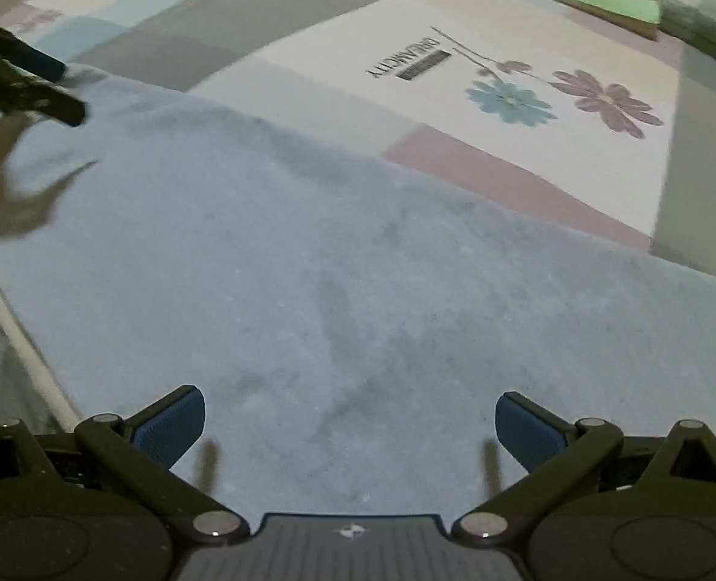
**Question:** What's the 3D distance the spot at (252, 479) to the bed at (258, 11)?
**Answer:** About 47.3 cm

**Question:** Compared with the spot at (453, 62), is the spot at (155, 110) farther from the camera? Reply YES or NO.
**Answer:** NO

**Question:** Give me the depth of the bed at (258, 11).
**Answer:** About 42.7 cm

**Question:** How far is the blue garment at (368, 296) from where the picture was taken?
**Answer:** About 20.2 cm

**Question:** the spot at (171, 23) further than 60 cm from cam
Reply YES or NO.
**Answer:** NO

